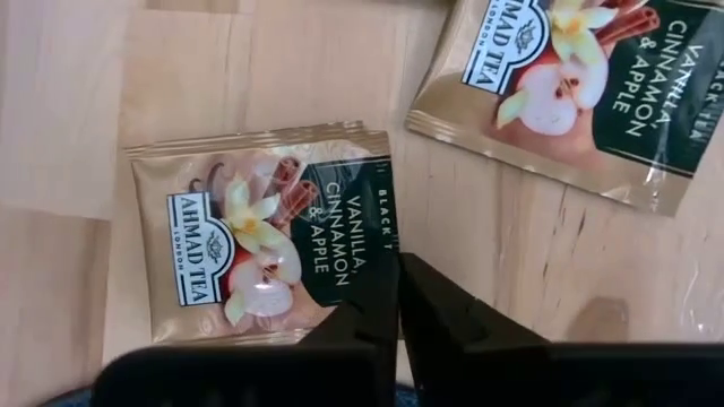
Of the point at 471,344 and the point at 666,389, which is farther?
the point at 471,344

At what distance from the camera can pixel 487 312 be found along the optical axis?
0.070m

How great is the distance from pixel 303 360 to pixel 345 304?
0.039 m

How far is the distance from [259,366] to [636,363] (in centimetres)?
3.7

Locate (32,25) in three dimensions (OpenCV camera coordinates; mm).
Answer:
(-99, -53, 108)

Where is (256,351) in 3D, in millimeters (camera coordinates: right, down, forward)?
(-11, 14, 35)

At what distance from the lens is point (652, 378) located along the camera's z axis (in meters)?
0.036

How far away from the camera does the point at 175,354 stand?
0.035 meters

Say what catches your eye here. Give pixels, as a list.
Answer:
- sachet (385, 244)

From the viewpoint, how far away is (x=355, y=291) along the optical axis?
0.079m

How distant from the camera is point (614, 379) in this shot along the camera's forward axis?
0.036m

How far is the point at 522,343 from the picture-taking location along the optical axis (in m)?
0.059

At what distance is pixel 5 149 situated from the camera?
11.3cm

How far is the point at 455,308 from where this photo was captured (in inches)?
2.80

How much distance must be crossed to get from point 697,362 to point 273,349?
4.1 cm

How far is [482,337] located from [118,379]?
0.050 metres
